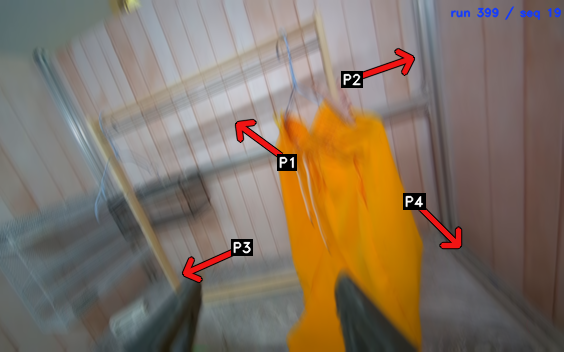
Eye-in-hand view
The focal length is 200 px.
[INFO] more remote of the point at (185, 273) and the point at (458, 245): the point at (185, 273)
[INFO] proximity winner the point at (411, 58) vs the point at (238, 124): the point at (411, 58)
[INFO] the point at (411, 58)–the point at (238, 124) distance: 53.7 centimetres
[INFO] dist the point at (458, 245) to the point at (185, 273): 98.6 centimetres
